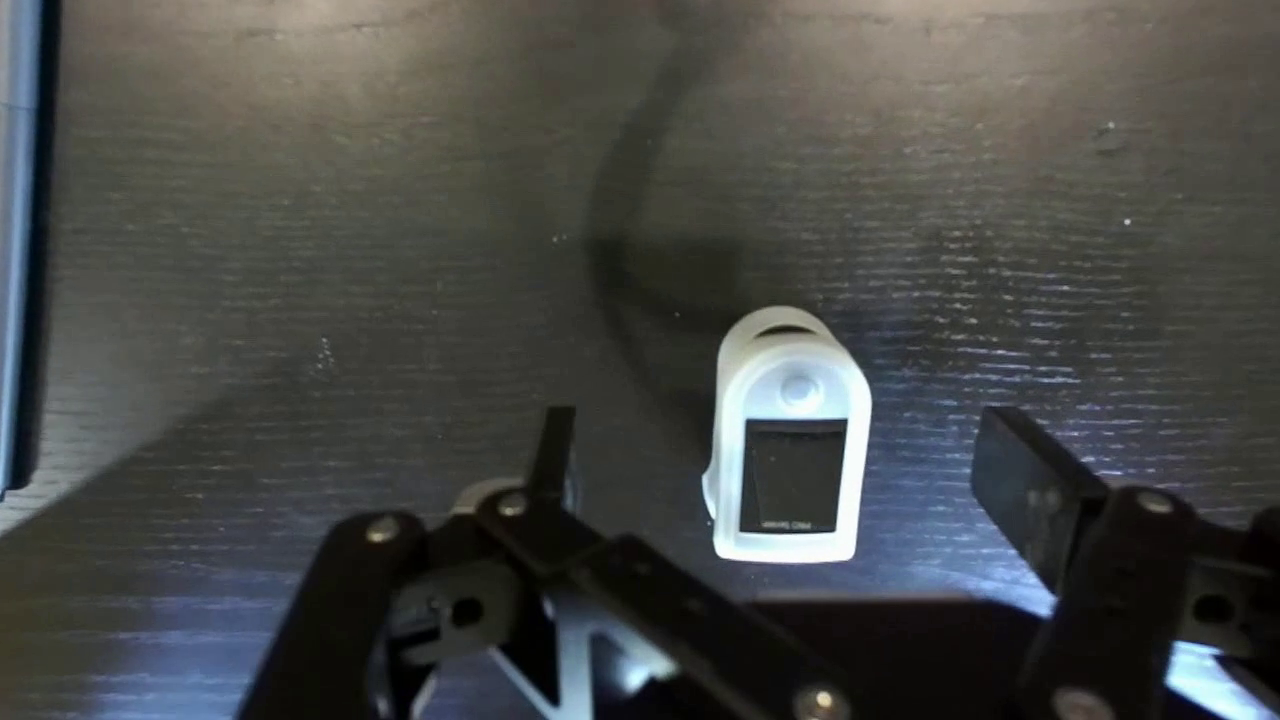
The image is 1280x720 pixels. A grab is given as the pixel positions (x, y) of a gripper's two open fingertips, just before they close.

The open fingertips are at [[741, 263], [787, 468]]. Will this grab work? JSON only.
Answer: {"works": false, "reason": "finger_hits_object"}

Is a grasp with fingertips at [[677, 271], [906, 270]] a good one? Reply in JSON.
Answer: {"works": false, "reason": "slips"}

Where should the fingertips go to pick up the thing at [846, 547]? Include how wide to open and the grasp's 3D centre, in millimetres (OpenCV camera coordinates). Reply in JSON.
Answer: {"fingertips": [[668, 407], [882, 418]], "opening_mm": 56, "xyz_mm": [35, 13, 194]}

